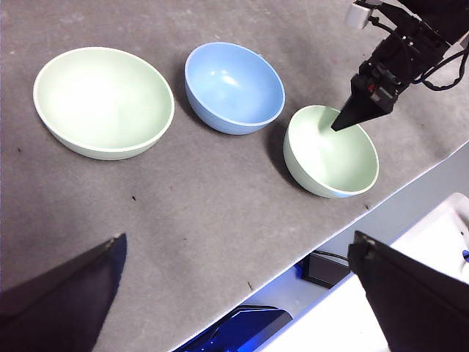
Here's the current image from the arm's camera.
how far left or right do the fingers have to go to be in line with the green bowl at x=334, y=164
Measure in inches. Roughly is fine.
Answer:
Right: 6 in
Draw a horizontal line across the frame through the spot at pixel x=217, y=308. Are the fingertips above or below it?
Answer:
Above
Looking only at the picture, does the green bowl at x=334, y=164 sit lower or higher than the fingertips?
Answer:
Higher
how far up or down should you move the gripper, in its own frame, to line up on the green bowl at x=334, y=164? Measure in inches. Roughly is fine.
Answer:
Down: 3 in
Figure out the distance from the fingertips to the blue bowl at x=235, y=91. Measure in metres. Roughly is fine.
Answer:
Roughly 0.39 m
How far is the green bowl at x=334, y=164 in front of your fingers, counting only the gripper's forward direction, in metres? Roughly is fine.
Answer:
Roughly 0.35 m
